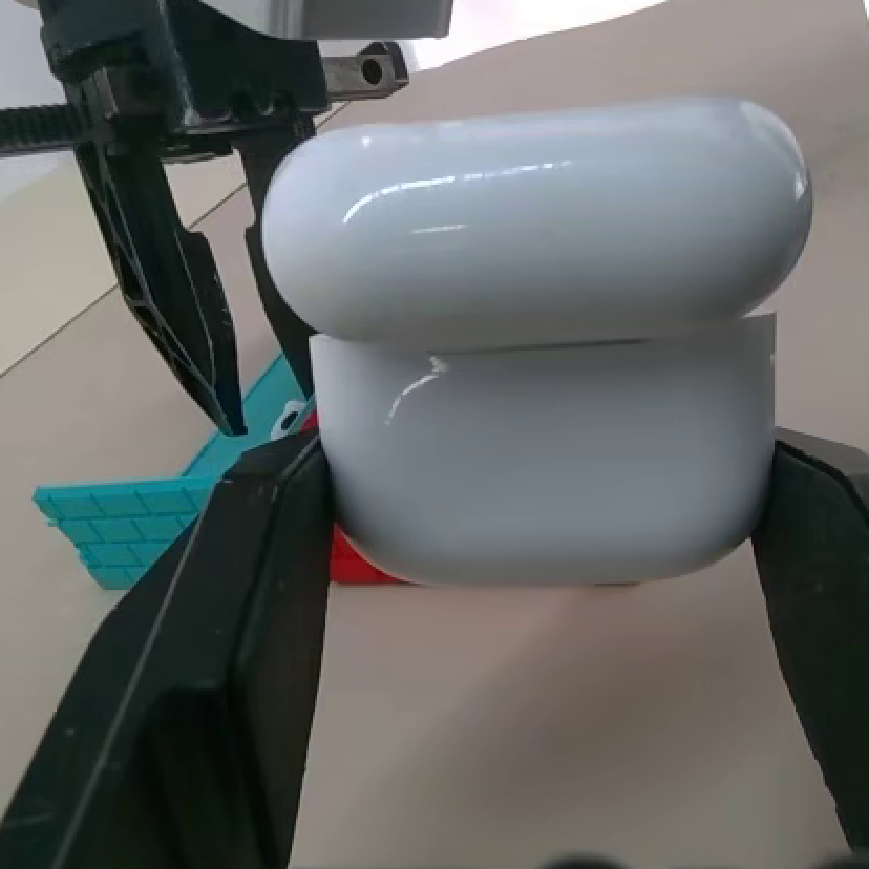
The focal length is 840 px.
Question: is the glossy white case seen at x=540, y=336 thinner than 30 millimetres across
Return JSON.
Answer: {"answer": false}

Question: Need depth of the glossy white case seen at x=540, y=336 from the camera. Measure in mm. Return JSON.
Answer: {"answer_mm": 77}

